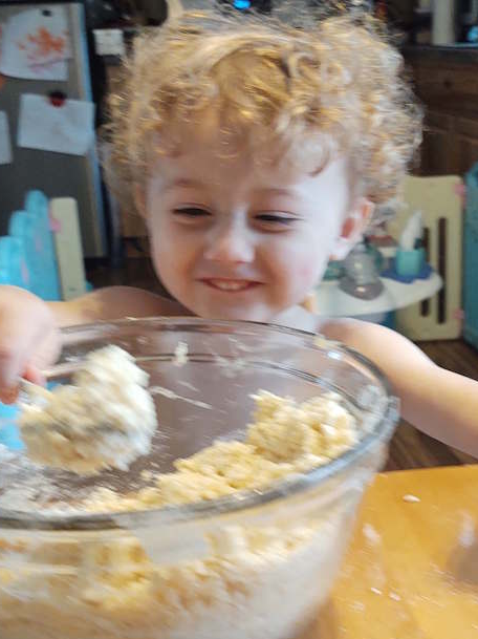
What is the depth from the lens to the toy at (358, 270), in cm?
225.6
